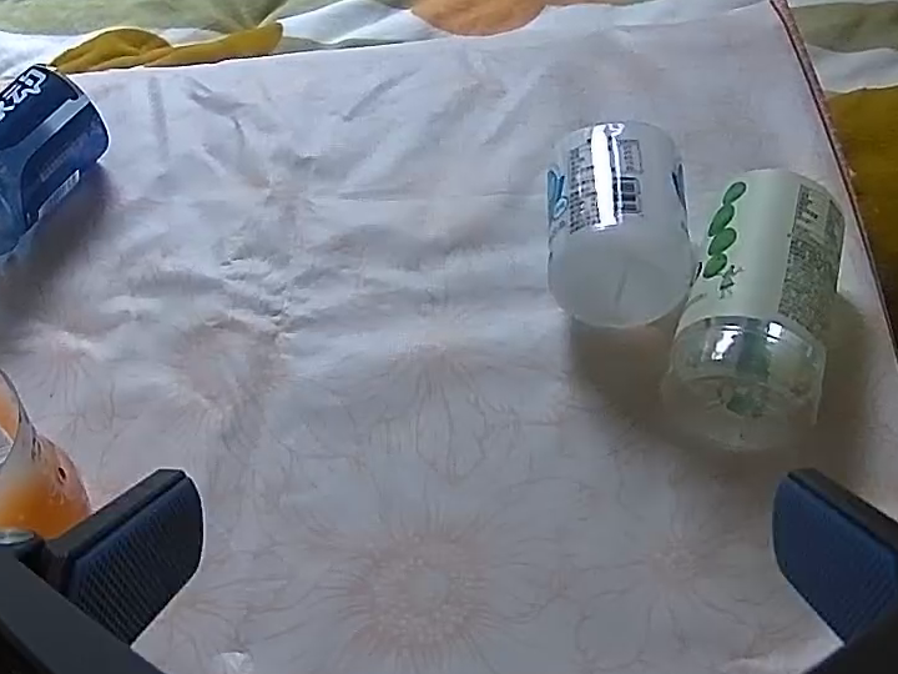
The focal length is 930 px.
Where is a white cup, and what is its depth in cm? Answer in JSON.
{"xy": [615, 222], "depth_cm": 36.7}
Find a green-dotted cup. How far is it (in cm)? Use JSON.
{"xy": [761, 293], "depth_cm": 33.8}
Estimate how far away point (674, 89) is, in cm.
50.4
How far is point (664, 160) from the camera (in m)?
0.396
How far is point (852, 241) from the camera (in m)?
0.415
